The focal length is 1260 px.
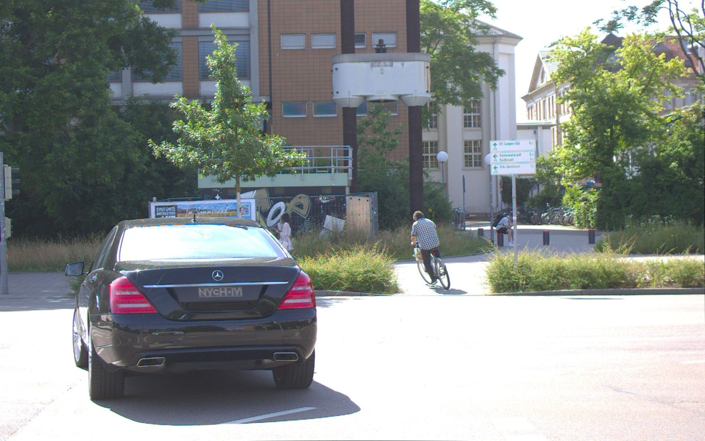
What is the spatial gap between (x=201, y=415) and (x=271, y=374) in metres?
0.73

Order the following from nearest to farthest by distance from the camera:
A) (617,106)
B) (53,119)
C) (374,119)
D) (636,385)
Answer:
(636,385)
(53,119)
(374,119)
(617,106)

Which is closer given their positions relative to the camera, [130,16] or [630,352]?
[630,352]

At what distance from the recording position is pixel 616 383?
11008mm

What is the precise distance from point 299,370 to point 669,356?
5.42 m

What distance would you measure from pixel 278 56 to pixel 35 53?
997 inches

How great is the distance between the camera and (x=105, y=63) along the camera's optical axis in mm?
41628

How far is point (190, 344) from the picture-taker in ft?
30.3

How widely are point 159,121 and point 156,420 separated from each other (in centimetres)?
4105

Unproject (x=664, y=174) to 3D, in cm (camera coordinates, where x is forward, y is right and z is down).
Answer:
(5894, 1474, -193)

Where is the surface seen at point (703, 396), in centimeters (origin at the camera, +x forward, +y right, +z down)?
(1004, 282, 143)

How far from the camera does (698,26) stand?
59.4m

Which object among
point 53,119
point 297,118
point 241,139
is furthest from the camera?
point 297,118

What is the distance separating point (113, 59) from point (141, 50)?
6.10m

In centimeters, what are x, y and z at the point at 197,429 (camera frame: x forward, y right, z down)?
(894, -108, 150)

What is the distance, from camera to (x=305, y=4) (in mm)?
67069

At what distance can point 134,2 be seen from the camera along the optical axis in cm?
4188

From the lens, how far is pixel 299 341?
9.43 meters

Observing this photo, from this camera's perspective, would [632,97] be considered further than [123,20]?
Yes

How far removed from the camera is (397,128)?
221 feet

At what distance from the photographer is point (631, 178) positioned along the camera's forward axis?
61.8 meters

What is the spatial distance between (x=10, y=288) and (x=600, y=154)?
39.9m

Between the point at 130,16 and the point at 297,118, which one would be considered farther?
the point at 297,118
